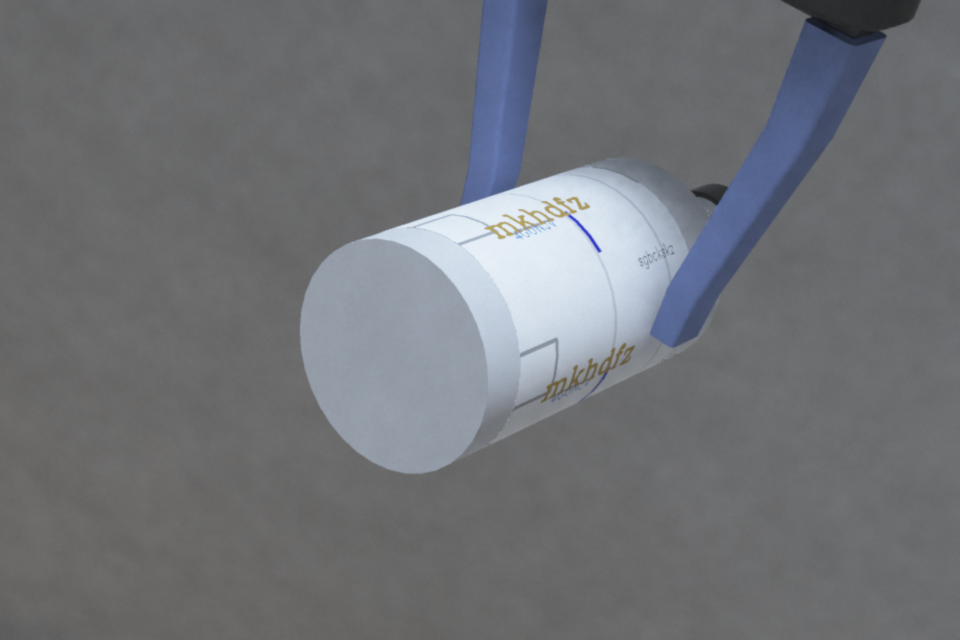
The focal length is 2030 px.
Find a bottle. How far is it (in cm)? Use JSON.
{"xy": [497, 310], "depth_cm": 55.9}
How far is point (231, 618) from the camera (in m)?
1.520
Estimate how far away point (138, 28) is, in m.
1.032
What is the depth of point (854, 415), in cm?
103.3
